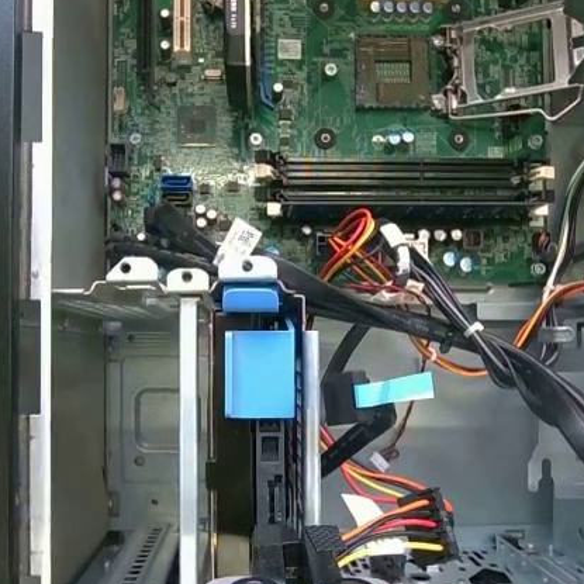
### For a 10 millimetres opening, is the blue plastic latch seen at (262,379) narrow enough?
no

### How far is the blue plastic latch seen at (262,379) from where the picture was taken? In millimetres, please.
around 166 millimetres

